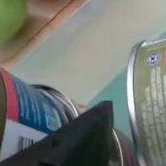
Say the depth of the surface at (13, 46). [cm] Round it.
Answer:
The camera is 32 cm from the surface at (13, 46).
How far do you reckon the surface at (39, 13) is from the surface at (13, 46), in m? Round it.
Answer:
That's roughly 0.05 m.
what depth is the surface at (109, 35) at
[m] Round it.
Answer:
0.25 m, roughly.
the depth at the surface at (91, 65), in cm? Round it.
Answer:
Its depth is about 25 cm.
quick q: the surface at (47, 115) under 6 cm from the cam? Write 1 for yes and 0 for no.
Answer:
0
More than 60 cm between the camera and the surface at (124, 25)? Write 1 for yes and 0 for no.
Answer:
0
